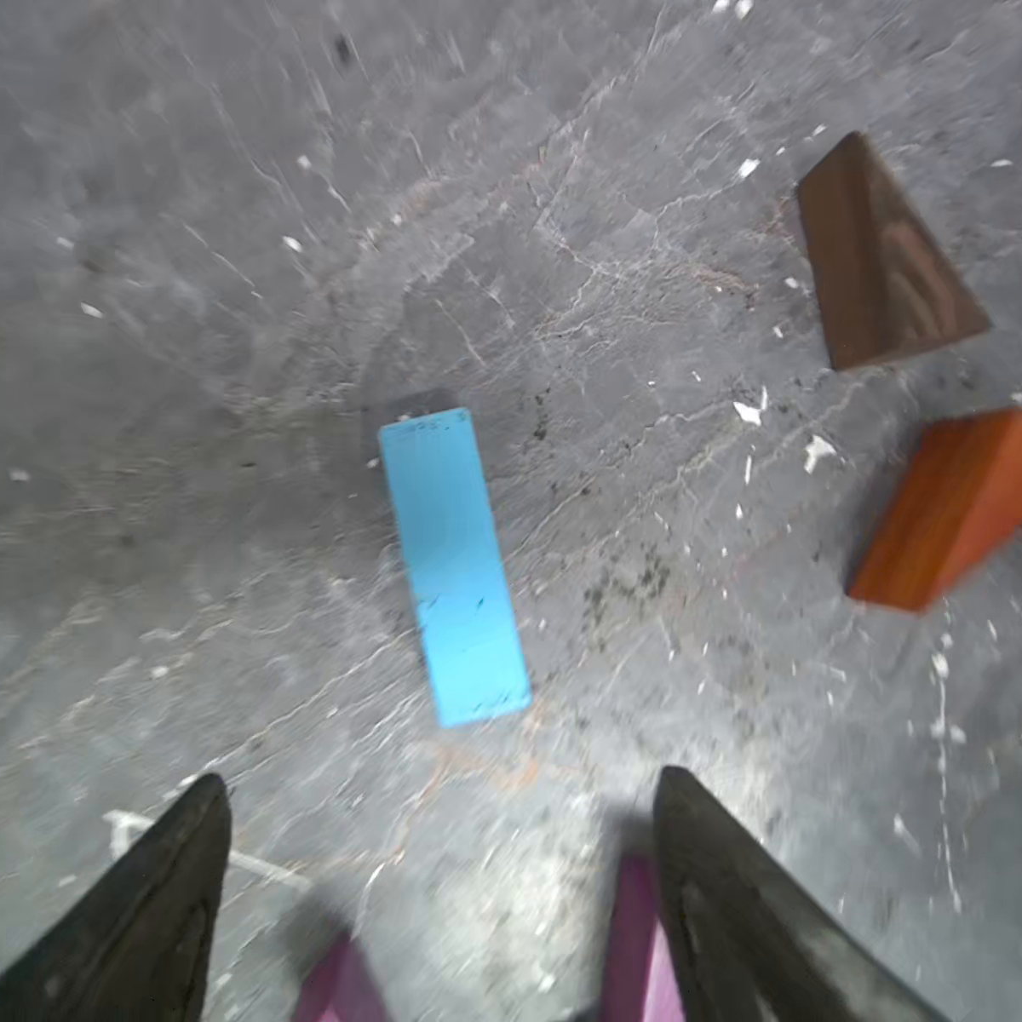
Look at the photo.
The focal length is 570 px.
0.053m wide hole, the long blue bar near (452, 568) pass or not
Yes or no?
Yes
